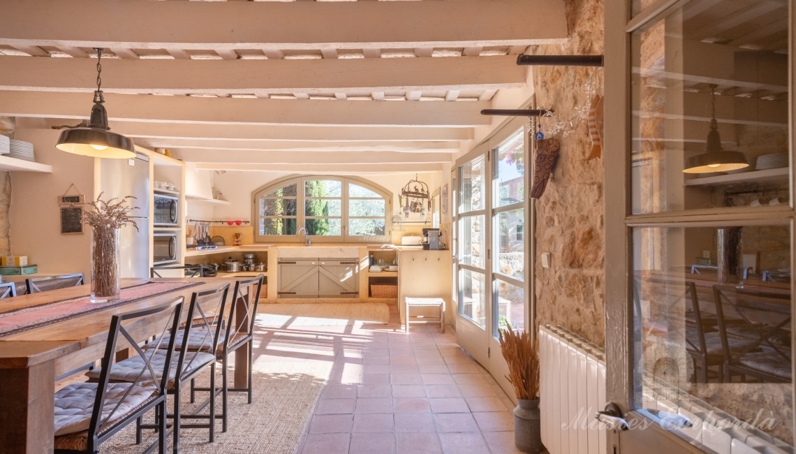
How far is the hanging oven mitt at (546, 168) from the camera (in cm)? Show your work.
Edge pixels: (545, 138), (539, 198)
Real size ≈ 34.5 cm
Size in pixels = √((545 - 539)² + (198 - 138)²) = 60 px
Focal length ≈ 400 px
Distance from the camera = focal length · real size / size in pixels = 400 · 34.5 / 60 = 230.0 cm
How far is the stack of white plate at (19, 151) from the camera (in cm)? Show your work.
Edge pixels: (6, 155), (34, 160)
Real size ≈ 25.5 cm
Size in pixels = √((34 - 6)² + (160 - 155)²) = 28 px
Distance from the camera = focal length · real size / size in pixels = 400 · 25.5 / 28 = 364.3 cm
